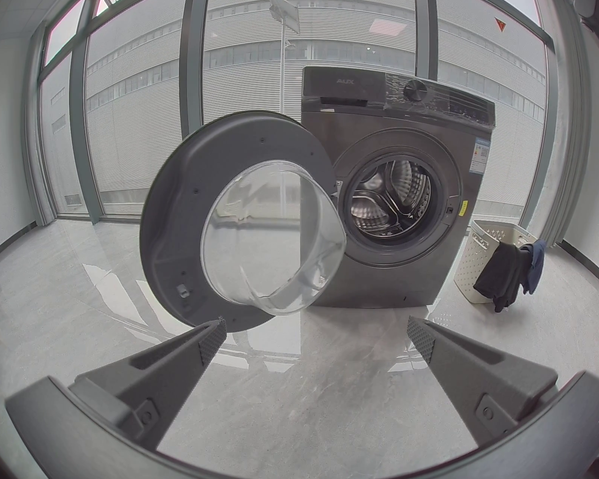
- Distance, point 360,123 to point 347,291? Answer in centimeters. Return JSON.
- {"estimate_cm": 58.2}
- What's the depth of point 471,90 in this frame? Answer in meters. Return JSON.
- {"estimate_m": 0.814}
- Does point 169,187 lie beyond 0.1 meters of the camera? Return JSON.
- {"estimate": true}
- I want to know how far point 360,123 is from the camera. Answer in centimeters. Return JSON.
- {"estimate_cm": 43.3}
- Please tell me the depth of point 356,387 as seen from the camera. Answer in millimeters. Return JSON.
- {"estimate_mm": 511}
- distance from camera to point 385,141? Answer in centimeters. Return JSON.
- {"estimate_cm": 45.0}
